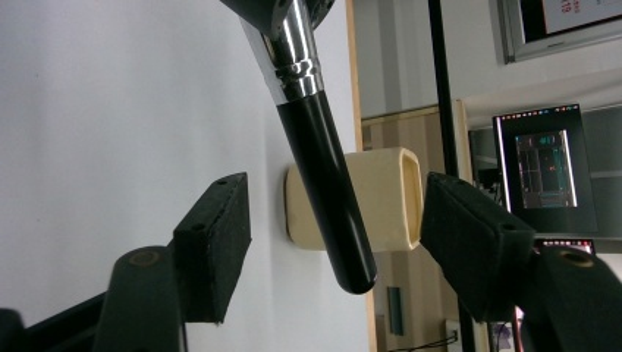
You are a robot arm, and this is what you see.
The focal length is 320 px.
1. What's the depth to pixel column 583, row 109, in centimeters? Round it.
About 160 cm.
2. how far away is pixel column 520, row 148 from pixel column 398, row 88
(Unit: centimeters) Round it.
About 71 cm.
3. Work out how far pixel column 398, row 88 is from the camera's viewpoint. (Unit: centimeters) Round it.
About 148 cm.
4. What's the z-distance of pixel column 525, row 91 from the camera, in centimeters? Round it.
About 131 cm.
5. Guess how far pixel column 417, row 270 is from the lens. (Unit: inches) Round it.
About 56 in.
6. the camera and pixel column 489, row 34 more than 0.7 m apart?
Yes.
